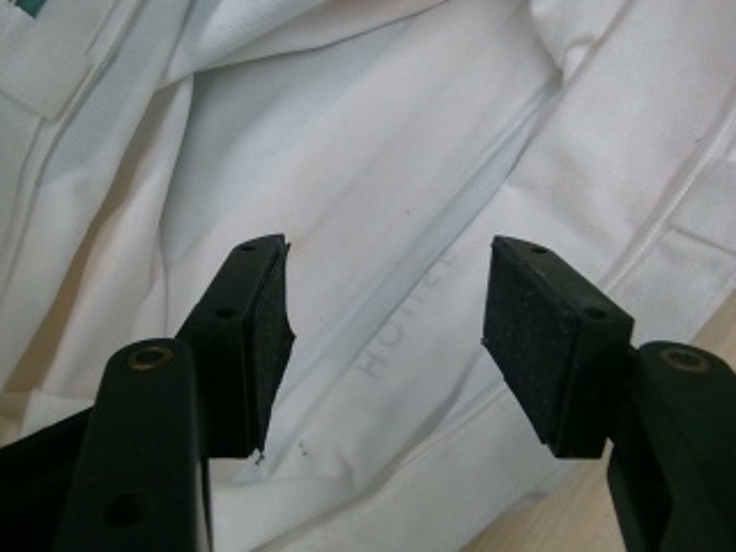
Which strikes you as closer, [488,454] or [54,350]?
[488,454]

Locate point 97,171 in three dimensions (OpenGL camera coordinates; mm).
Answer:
(-96, 37, -174)

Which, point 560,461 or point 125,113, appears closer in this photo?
point 560,461

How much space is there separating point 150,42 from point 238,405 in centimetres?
15.7

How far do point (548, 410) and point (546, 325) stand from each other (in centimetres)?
1.5

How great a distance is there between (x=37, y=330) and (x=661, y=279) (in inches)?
8.10

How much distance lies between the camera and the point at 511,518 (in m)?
0.17

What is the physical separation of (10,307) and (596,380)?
0.548 feet

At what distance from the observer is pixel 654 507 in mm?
69

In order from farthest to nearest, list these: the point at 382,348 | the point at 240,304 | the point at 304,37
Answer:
the point at 304,37
the point at 382,348
the point at 240,304

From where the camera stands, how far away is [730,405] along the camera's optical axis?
0.07m

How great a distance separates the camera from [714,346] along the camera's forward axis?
175mm

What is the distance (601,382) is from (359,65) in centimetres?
18.1

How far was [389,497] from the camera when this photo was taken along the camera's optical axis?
151 mm

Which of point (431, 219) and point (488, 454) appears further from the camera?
point (431, 219)

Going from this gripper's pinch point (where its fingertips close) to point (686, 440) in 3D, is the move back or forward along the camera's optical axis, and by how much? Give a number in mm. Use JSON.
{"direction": "back", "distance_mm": 52}

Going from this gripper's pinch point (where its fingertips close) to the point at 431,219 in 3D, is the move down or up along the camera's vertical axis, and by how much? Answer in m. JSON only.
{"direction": "up", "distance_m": 0.024}

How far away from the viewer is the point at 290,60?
22.4cm

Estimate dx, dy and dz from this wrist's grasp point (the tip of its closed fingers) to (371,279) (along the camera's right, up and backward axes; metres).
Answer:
(-0.005, 0.001, -0.084)

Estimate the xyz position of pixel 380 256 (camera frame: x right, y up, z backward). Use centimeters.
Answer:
(0.5, 0.8, -19.8)

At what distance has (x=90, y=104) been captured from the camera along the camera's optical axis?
0.17m

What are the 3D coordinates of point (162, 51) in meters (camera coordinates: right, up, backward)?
(-0.077, 0.084, -0.184)

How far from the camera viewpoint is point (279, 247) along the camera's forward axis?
0.369 feet

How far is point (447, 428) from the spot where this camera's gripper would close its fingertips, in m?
0.07

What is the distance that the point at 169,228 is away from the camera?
0.709 feet

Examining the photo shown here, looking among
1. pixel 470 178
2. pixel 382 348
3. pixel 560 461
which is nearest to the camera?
pixel 560 461

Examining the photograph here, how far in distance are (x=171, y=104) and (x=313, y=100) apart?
0.195ft
